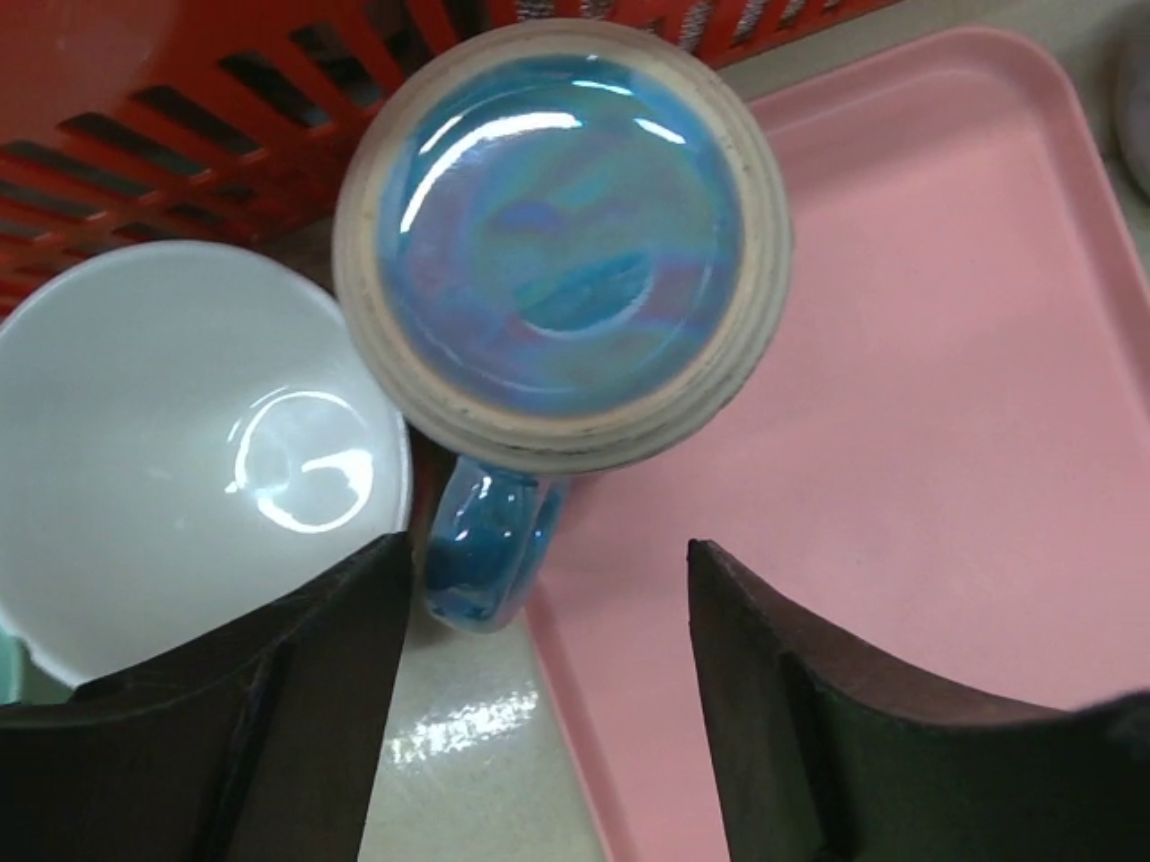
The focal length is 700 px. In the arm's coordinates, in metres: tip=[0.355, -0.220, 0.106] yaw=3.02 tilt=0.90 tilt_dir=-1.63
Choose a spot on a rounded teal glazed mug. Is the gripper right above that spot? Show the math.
Rounded teal glazed mug: pixel (565, 225)
Going straight down, the gripper lands at: (547, 552)
Error right in the image ≈ 0.007 m
Error up in the image ≈ 0.059 m
Image right, in the arm's axes = (cos(yaw), sin(yaw)) = (cos(3.02), sin(3.02)) = (-0.993, 0.121)
Image up, in the arm's axes = (-sin(yaw), cos(yaw)) = (-0.121, -0.993)
Move = error right × image right + error up × image up = 0.007 × (-0.993, 0.121) + 0.059 × (-0.121, -0.993) = (-0.014, -0.058) m
Target = tip + move = (0.355, -0.220) + (-0.014, -0.058) = (0.341, -0.278) m
Distance to move = √((-0.014)² + (-0.058)²) = 0.060 m
Lined up (within 0.02 m)? 0.060 ≥ 0.02, so no
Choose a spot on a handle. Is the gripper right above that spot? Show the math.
Handle: pixel (496, 516)
Going straight down, the gripper lands at: (547, 552)
Error right in the image ≈ -0.008 m
Error up in the image ≈ 0.008 m
Image right, in the arm's axes = (cos(yaw), sin(yaw)) = (cos(3.02), sin(3.02)) = (-0.993, 0.121)
Image up, in the arm's axes = (-sin(yaw), cos(yaw)) = (-0.121, -0.993)
Move = error right × image right + error up × image up = -0.008 × (-0.993, 0.121) + 0.008 × (-0.121, -0.993) = (0.007, -0.009) m
Target = tip + move = (0.355, -0.220) + (0.007, -0.009) = (0.362, -0.229) m
Distance to move = √(0.007² + (-0.009)²) = 0.011 m
Lined up (within 0.02 m)? 0.011 < 0.02, so yes
